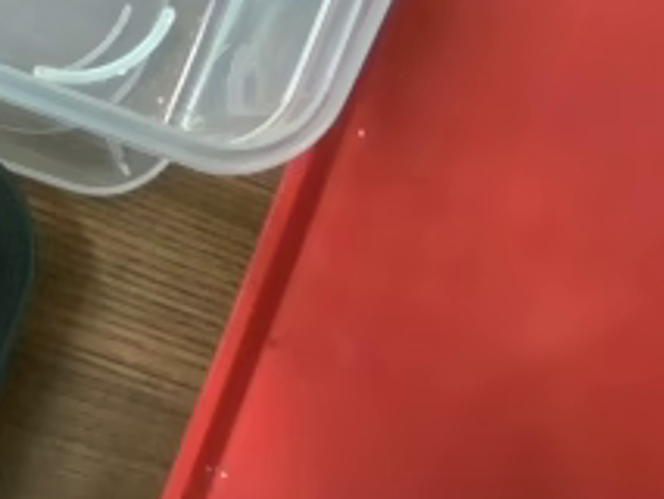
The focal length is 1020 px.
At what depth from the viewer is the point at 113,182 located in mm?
256

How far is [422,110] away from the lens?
28.3 centimetres

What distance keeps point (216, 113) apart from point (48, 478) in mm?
104

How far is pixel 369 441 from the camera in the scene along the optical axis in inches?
11.05

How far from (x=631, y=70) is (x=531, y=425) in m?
0.105

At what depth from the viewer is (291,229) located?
0.268 metres

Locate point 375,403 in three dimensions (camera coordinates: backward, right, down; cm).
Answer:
(-28.1, 1.1, 4.3)

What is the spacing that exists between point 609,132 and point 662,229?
3.3cm

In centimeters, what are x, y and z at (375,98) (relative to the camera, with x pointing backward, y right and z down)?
(-27.9, 1.1, -4.0)

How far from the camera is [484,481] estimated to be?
0.292 meters

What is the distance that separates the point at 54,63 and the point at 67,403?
0.086 m

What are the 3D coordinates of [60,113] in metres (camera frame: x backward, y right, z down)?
(-0.227, -0.062, -0.031)

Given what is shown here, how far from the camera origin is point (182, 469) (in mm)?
260

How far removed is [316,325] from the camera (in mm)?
275

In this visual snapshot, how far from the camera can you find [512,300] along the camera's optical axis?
0.294m

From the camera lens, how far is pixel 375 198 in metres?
0.280
